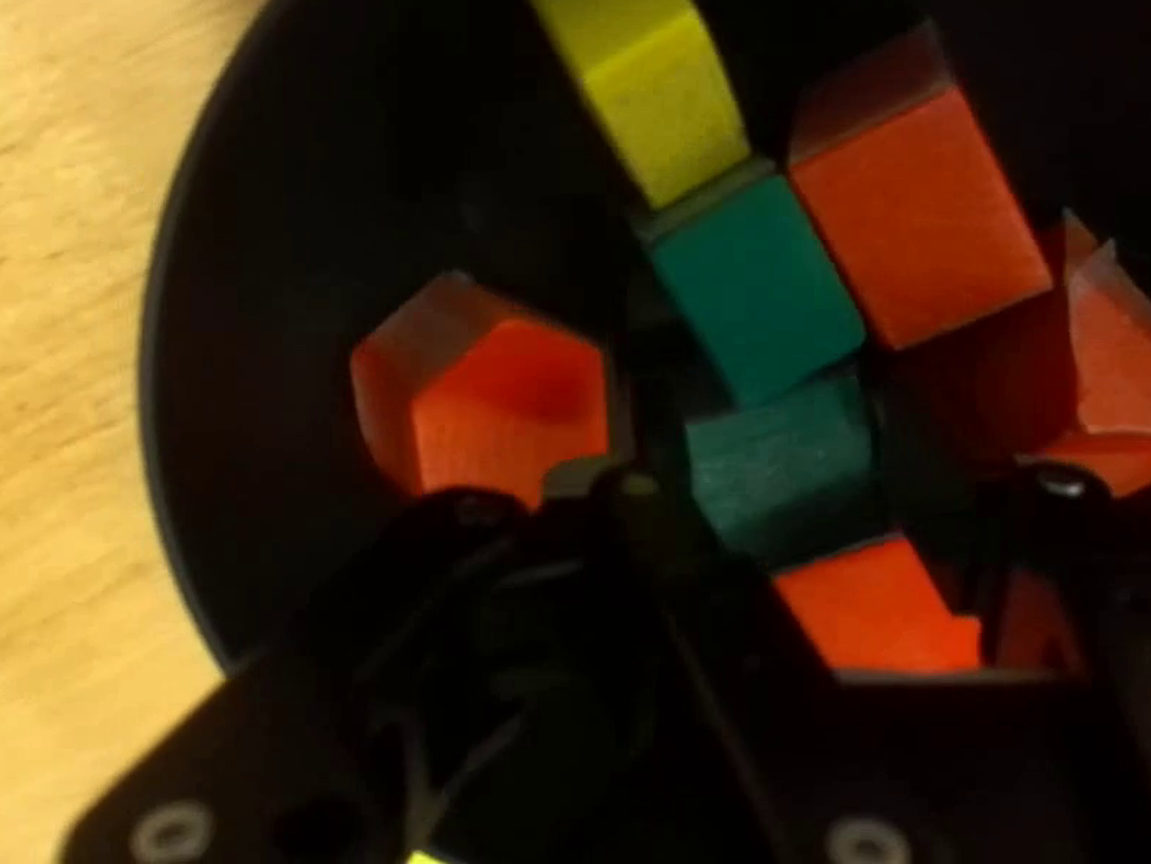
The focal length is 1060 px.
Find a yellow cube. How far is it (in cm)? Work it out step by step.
Position in the image: (615, 9)
Edges: (578, 86), (699, 16)
Size in pixels = sqrt((699 - 578)^2 + (86 - 16)^2) = 140 px
Real size: about 1.8 cm
Distance = focal length * real size / size in pixels = 1060 * 1.8 / 140 = 13.6 cm
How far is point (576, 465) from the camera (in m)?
0.13
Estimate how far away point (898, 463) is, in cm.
17.1
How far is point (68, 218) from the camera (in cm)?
19.0
